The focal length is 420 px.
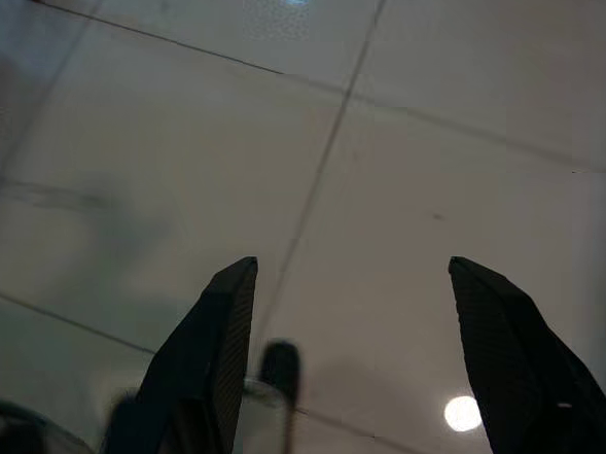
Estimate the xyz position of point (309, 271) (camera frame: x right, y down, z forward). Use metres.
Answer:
(0.010, 0.071, 0.679)

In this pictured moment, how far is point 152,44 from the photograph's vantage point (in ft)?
2.81

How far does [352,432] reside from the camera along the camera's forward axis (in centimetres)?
61.4

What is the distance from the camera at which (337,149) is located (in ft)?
2.42

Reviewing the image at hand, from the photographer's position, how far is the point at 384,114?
75.0 centimetres

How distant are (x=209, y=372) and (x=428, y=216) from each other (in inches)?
26.13

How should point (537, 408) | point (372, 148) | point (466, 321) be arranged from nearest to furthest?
point (537, 408) < point (466, 321) < point (372, 148)

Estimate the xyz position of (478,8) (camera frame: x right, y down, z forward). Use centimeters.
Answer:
(35.4, -43.9, 82.8)

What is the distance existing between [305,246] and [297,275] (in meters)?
0.05

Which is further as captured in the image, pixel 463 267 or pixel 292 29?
pixel 292 29

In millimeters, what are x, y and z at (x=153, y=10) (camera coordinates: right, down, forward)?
(-312, -452, 871)

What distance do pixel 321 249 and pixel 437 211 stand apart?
20.5 centimetres

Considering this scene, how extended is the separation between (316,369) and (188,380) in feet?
1.97

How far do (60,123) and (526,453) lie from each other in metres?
0.98

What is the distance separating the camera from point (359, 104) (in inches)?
29.87

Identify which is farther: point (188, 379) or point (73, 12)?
point (73, 12)

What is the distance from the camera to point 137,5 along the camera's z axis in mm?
879

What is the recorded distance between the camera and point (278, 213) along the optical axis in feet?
2.34

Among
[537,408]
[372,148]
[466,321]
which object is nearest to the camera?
[537,408]

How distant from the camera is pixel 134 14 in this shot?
0.88 metres

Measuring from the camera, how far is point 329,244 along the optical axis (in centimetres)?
69.1

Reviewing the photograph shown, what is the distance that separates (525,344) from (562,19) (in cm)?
101.0

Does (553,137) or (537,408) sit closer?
(537,408)
